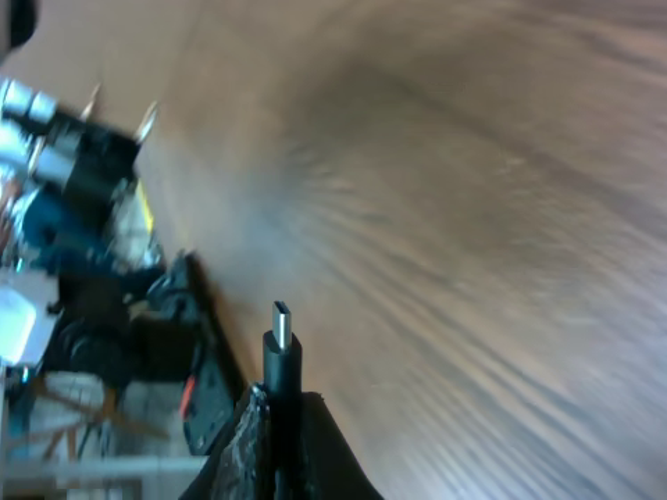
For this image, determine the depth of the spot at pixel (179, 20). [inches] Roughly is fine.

32in

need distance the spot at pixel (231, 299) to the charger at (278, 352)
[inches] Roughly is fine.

15in

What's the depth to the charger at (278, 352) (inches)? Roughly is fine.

3in

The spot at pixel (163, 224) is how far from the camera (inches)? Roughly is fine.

26in

